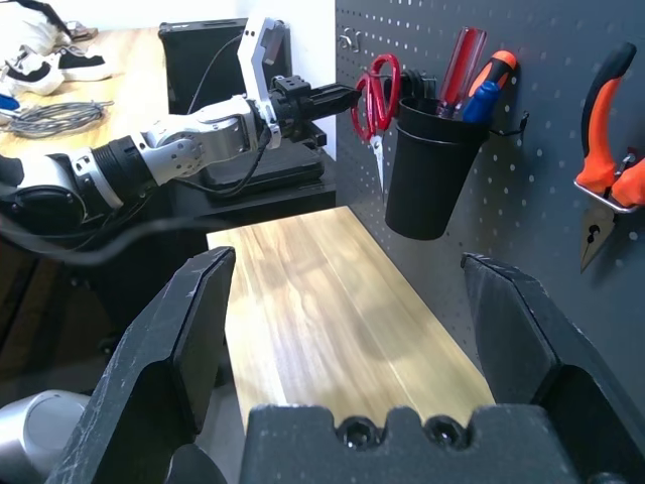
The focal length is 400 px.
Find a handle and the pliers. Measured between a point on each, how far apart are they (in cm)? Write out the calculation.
Handle: pixel (597, 176), depth ≈ 25.7 cm
Pliers: pixel (615, 187), depth ≈ 25.2 cm
Offset in the image plane ≈ 1.1 cm
Depth offset = 25.7 - 25.2 = 0.5 cm
Straight-line distance = sqrt(offset in the image plane^2 + depth offset^2) = sqrt(1.1^2 + 0.5^2) = 1.2 cm
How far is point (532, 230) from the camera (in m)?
0.36
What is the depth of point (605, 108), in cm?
23.5
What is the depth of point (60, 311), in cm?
141.1
